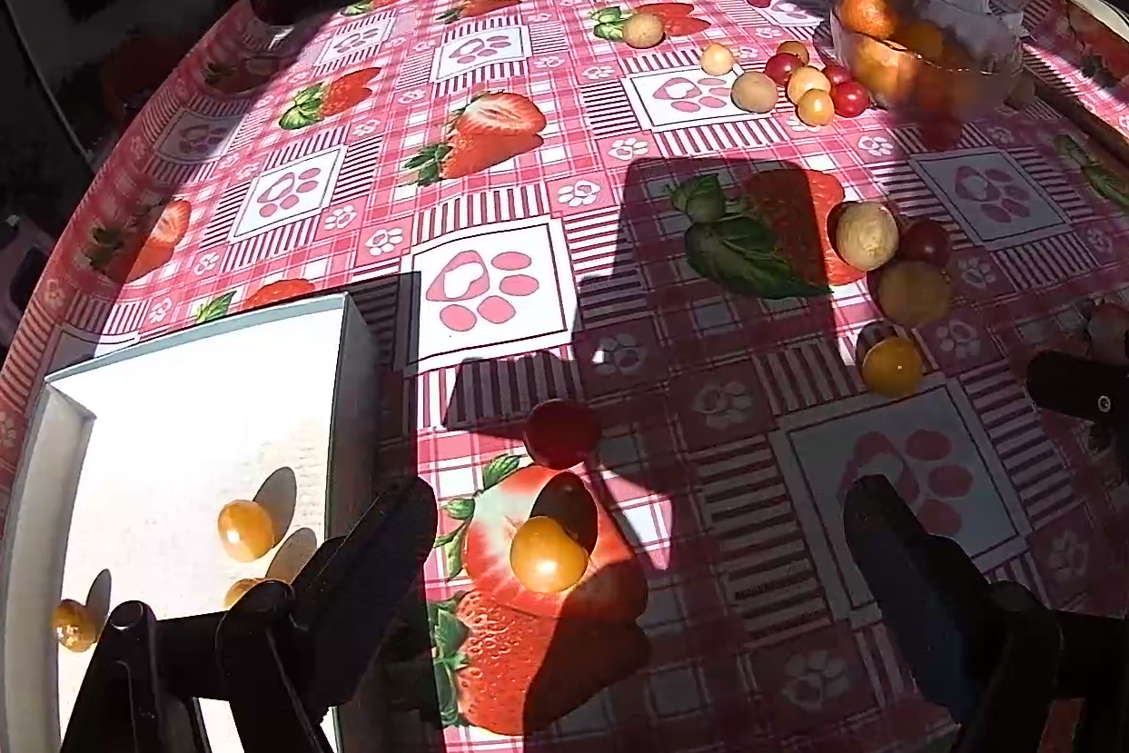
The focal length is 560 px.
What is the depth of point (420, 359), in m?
0.20
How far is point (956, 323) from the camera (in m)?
0.19
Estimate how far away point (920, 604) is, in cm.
7.2
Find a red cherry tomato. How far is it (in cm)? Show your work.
Position in the image: (561, 432)
Opposite edges: (524, 425), (597, 443)
Apparent span = sqrt((597 - 524)^2 + (443 - 425)^2) = 75 px
True span ≈ 2.3 cm
Depth = focal length * true span / apparent span = 560 * 2.3 / 75 = 17.2 cm
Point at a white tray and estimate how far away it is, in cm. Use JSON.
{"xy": [208, 383], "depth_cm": 19.2}
